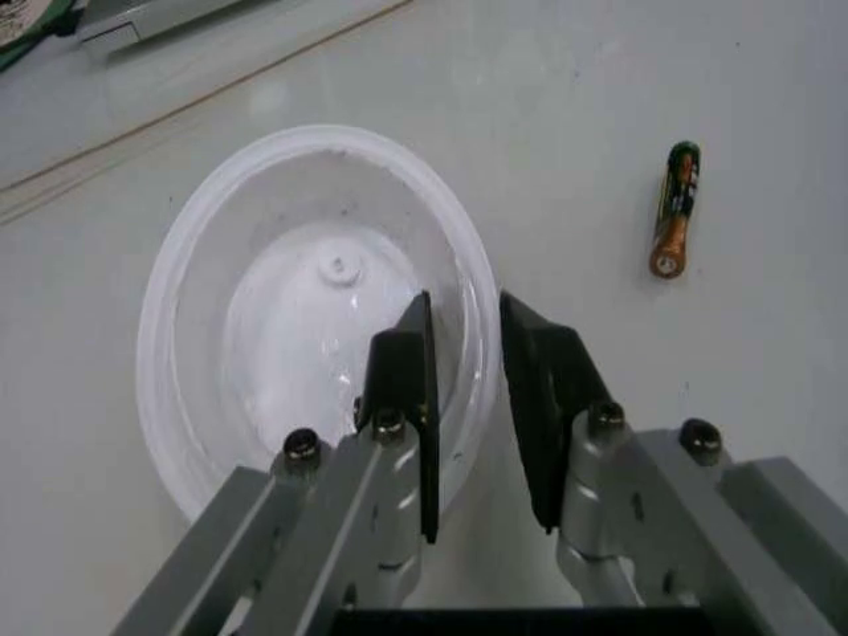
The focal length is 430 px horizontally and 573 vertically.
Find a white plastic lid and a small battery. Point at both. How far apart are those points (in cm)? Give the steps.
White plastic lid: at (277, 305), depth: about 15.9 cm
Small battery: at (673, 212), depth: about 13.1 cm
Gap in the image plane: about 13.3 cm
Depth gap = 15.9 - 13.1 = 2.8 cm
Distance = sqrt(gap in the image plane^2 + depth gap^2) = sqrt(13.3^2 + 2.8^2) = 13.6 cm
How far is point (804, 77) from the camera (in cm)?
16.3
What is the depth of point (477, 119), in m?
0.18
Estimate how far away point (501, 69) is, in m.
0.20
